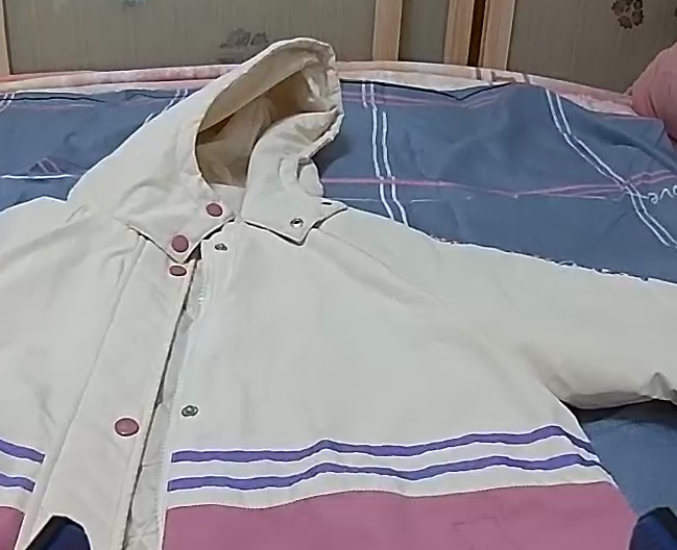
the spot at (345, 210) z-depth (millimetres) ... 598
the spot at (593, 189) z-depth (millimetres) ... 766
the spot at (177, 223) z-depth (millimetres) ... 563
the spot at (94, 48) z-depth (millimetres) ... 1171
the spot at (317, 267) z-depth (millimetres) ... 532
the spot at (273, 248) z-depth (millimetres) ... 546
